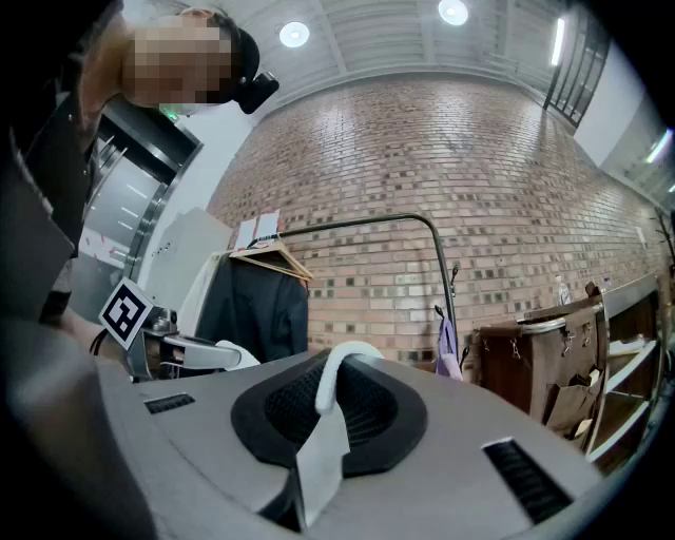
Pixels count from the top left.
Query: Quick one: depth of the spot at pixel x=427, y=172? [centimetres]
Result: 89.3
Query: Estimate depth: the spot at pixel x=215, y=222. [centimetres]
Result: 113.4
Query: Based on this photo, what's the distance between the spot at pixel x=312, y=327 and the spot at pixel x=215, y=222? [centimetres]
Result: 119.9
